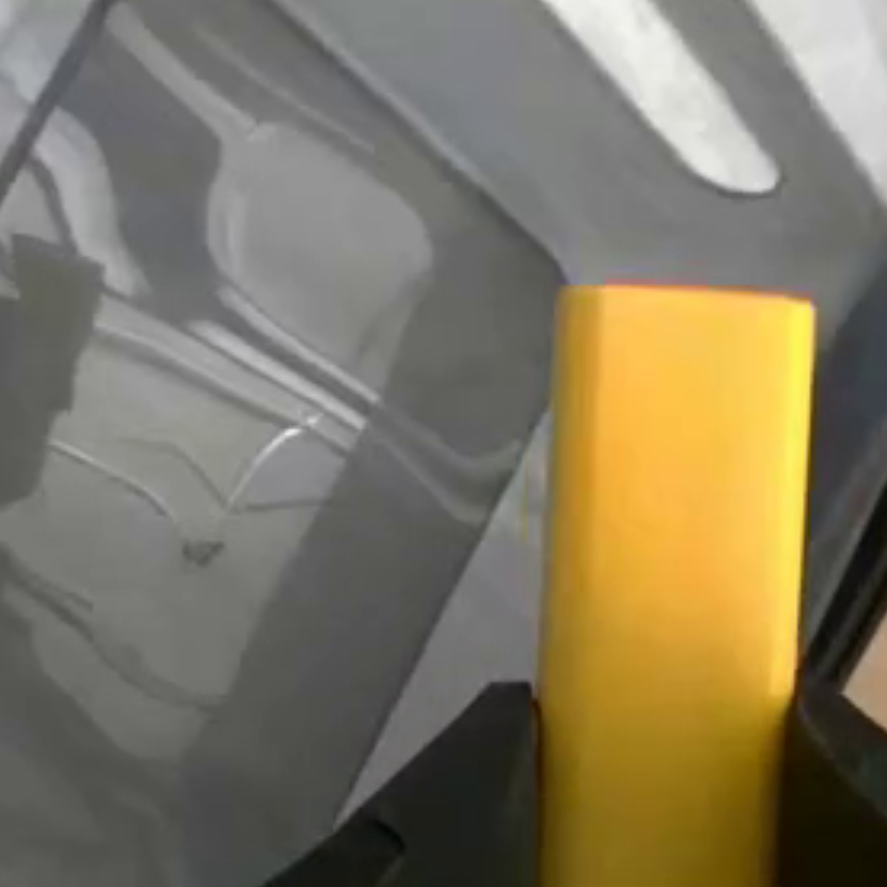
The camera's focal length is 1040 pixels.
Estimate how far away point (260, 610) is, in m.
0.209
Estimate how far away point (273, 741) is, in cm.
21.9
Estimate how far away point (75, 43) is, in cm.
16.3
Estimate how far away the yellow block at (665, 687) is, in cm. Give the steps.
True size ≈ 2.2 cm
Endpoints: (544, 680), (790, 695)
Apparent size = √((790 - 544)² + (695 - 680)²) = 246 px
Distance = focal length · true size / apparent size = 1040 · 2.2 / 246 = 9.3 cm
